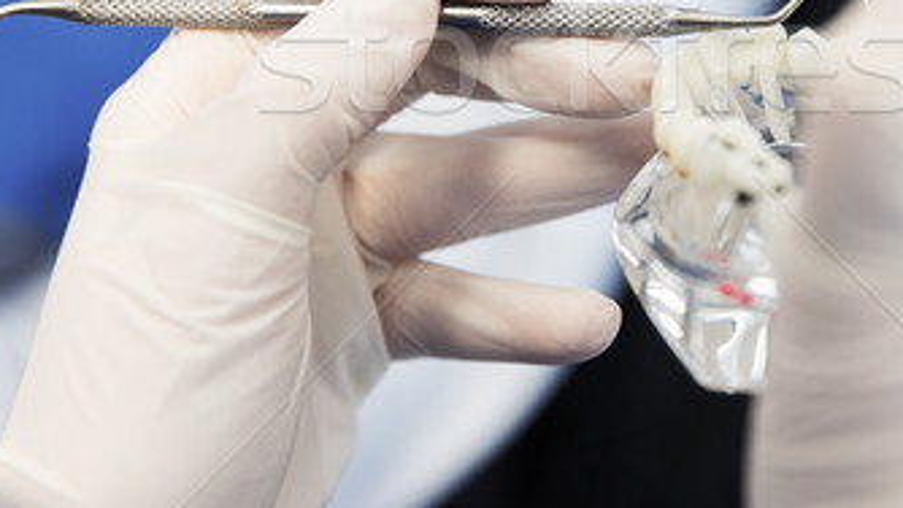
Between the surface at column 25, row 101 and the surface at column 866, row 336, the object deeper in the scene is the surface at column 25, row 101.
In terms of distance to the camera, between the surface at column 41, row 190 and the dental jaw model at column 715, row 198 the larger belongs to the surface at column 41, row 190.
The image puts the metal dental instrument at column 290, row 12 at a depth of 371 mm.
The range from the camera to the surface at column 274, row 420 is 374 mm.
